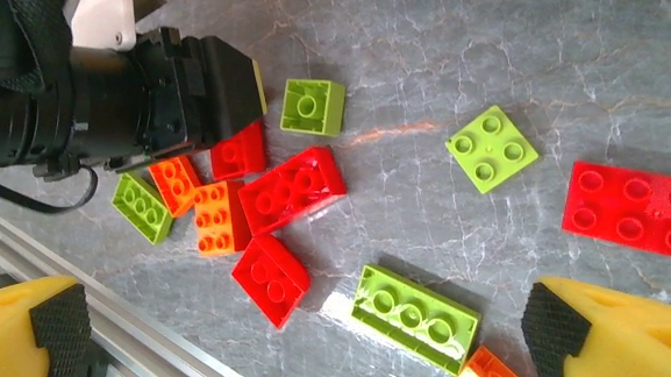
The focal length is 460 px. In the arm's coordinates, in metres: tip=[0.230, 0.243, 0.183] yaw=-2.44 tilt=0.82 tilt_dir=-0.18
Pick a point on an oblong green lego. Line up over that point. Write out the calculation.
Oblong green lego: at (416, 315)
Where the gripper would land: (491, 233)
Offset right in the picture ≈ -0.039 m
Offset up in the picture ≈ -0.044 m
Picture right, in the arm's axes = (cos(yaw), sin(yaw)) = (cos(-2.44), sin(-2.44)) = (-0.764, -0.645)
Picture up, in the arm's axes = (-sin(yaw), cos(yaw)) = (0.645, -0.764)
Move = offset right × picture right + offset up × picture up = -0.039 × (-0.764, -0.645) + (-0.044) × (0.645, -0.764) = (0.001, 0.059) m
New position = tip + move = (0.230, 0.243) + (0.001, 0.059) = (0.231, 0.302) m
Length of the move = √(0.001² + 0.059²) = 0.059 m
Lined up before moving (within 0.02 m)? 0.059 ≥ 0.02, so no
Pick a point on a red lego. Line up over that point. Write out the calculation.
Red lego: at (271, 281)
Where the gripper would land: (491, 233)
Offset right in the picture ≈ -0.123 m
Offset up in the picture ≈ -0.032 m
Picture right, in the arm's axes = (cos(yaw), sin(yaw)) = (cos(-2.44), sin(-2.44)) = (-0.764, -0.645)
Picture up, in the arm's axes = (-sin(yaw), cos(yaw)) = (0.645, -0.764)
Move = offset right × picture right + offset up × picture up = -0.123 × (-0.764, -0.645) + (-0.032) × (0.645, -0.764) = (0.073, 0.104) m
New position = tip + move = (0.230, 0.243) + (0.073, 0.104) = (0.303, 0.347) m
Length of the move = √(0.073² + 0.104²) = 0.127 m
Lined up before moving (within 0.02 m)? 0.127 ≥ 0.02, so no
